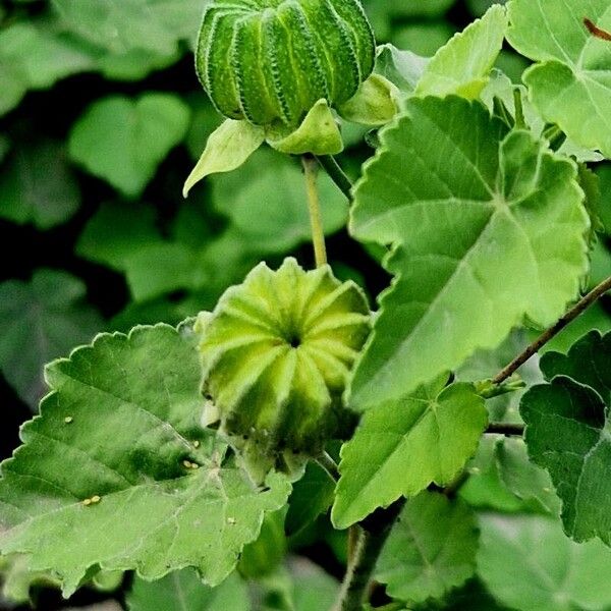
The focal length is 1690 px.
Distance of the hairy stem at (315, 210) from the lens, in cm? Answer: 20.9 cm.
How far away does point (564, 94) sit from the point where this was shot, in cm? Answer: 19.2 cm.
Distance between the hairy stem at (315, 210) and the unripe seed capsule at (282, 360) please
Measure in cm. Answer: 2.6 cm.
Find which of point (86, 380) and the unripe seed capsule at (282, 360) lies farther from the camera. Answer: Point (86, 380).
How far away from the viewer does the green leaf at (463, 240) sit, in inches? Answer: 6.9 in.
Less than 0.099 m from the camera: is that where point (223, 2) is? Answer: No.
